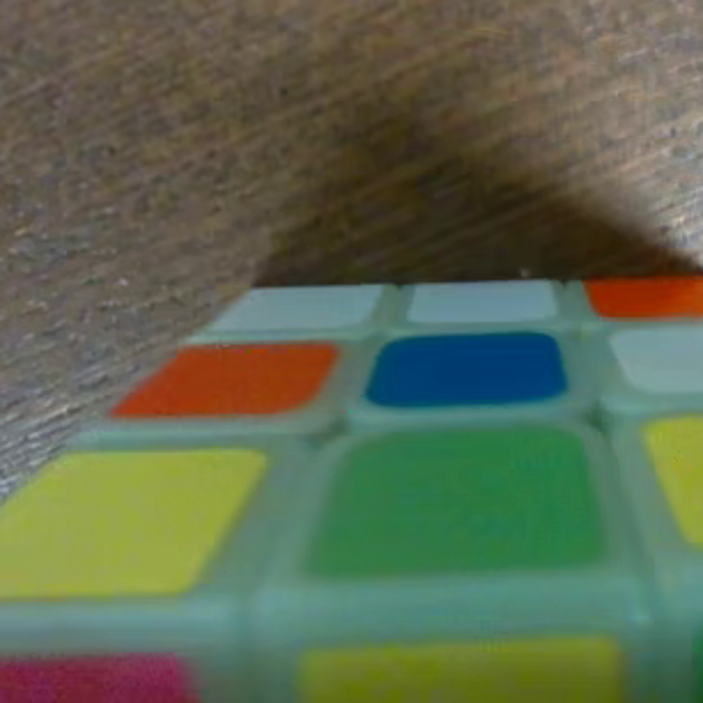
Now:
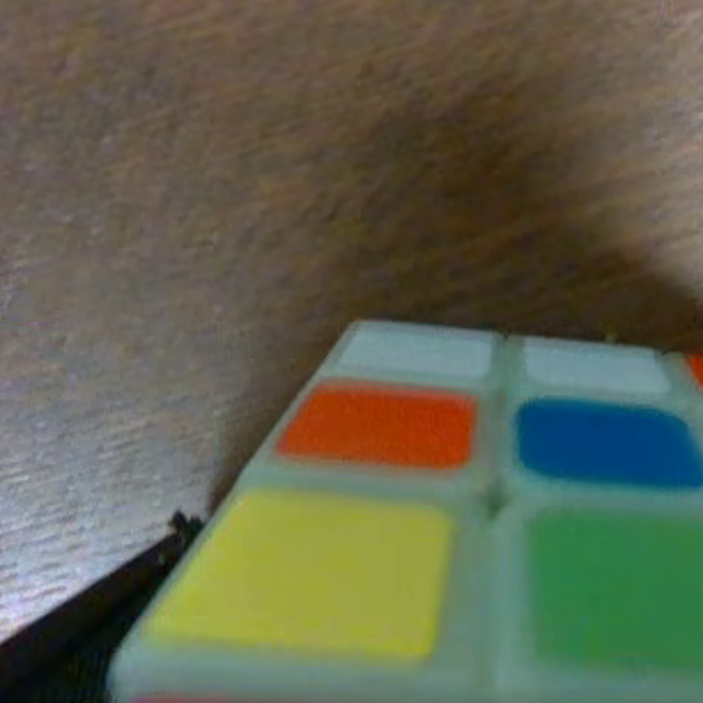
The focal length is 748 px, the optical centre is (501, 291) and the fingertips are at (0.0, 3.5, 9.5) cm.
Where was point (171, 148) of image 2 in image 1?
[52, 122]
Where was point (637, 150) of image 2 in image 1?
[528, 72]
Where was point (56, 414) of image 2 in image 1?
out of view
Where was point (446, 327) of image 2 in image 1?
[340, 285]
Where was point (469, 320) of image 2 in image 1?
[376, 270]
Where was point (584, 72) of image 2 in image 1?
out of view
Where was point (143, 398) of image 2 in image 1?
[62, 383]
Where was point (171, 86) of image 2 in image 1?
[44, 58]
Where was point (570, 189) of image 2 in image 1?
[464, 121]
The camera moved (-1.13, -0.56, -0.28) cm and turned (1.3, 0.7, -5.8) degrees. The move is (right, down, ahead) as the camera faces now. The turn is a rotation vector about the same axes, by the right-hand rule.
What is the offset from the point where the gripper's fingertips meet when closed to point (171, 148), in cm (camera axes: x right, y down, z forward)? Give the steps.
In image 1: (52, 122)
Lens distortion: small
Without the rotation = (52, 122) rotated by (-1.3, -0.7, 5.8) degrees = (61, 94)
Disparity in x = 61 - 171 = -110 px
Pixels from centre = 61 - 501 = -440 px
Depth = (focal length * move right - pixels from centre * move ahead) / disparity = (748 * (-1.13) - (-440) * (-0.28)) / (-110) = (-845.24 - 123.2) / (-110) = -968.44 / (-110) = 8.8 cm
Right of the camera = (x - centre x) * depth / focal length = (171 - 501) * 8.8 / 748 = -3.9 cm
Down from the camera = (y - centre y) * depth / focal length = (148 - 291) * 8.8 / 748 = -1.7 cm
From the fingertips = (right, down, depth) - fingertips = (-3.9, -1.7, 8.8) - (0.0, 3.5, 9.5) = (-3.9, -5.2, -0.7) cm
If I closed now, would that point be between the fingertips? no
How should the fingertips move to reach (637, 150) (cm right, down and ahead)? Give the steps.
In image 1: (528, 72)
Lens distortion: small
Without the rotation = (528, 72) rotated by (-1.3, -0.7, 5.8) degrees = (540, 94)
Disparity in x = 540 - 637 = -97 px
Pixels from centre = 540 - 501 = 39 px
Depth = (focal length * move right - pixels from centre * move ahead) / disparity = (748 * (-1.13) - 39 * (-0.28)) / (-97) = (-845.24 - (-10.92)) / (-97) = -834.32 / (-97) = 8.6 cm
Right of the camera = (x - centre x) * depth / focal length = (637 - 501) * 8.6 / 748 = 1.6 cm
Down from the camera = (y - centre y) * depth / focal length = (150 - 291) * 8.6 / 748 = -1.6 cm
From the fingertips = (right, down, depth) - fingertips = (1.6, -1.6, 8.6) - (0.0, 3.5, 9.5) = (1.6, -5.1, -0.9) cm
If I closed now, would that point be between the fingertips? no
